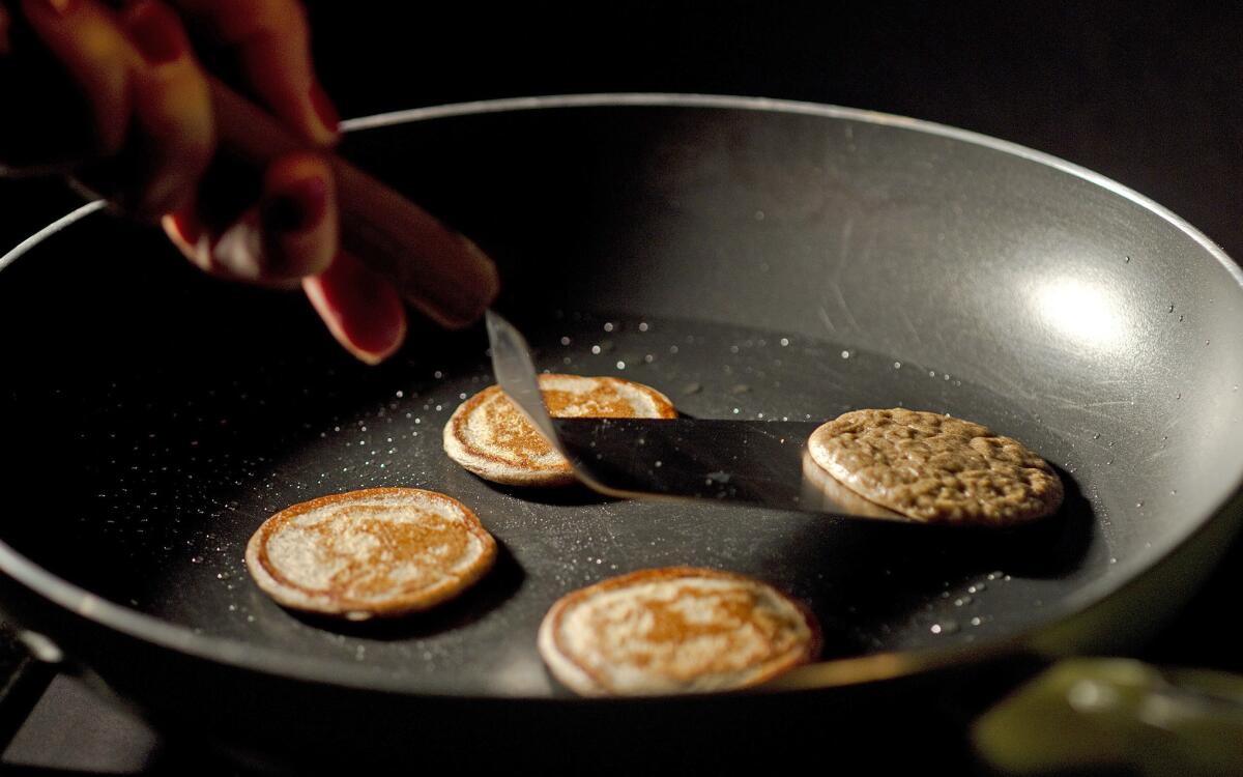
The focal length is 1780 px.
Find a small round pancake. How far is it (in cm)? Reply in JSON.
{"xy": [675, 634], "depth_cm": 38.9}
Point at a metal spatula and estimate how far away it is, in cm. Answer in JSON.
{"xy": [680, 449], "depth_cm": 44.2}
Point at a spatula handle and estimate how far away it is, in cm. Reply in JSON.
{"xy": [374, 222], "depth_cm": 38.9}
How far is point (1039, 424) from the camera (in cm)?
49.3
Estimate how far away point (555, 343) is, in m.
0.550
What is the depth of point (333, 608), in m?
0.407
